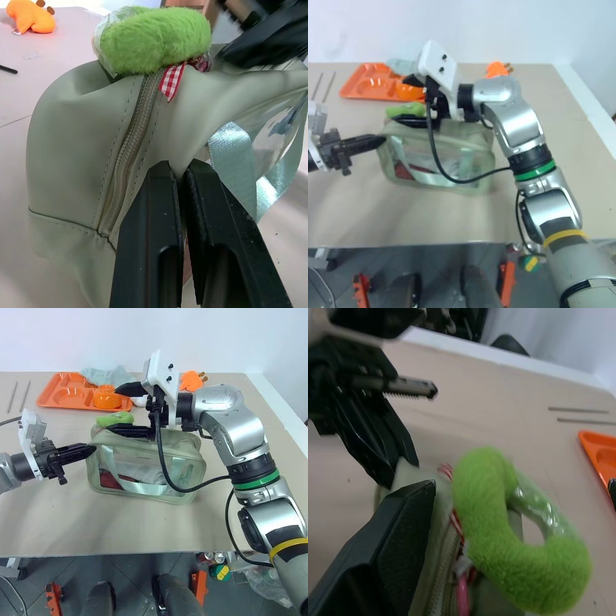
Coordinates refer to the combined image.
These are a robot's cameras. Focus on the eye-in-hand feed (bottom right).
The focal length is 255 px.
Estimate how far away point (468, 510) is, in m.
0.09
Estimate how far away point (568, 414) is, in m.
0.59
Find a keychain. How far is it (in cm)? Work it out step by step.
Location: (514, 545)
Endpoints: (453, 475), (578, 599)
Apparent span = √((578 - 453)² + (599 - 475)²) = 176 px
Actual span ≈ 6.4 cm
Depth = focal length × actual span / apparent span = 255 × 6.4 / 176 = 9.3 cm
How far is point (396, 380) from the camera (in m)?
0.17
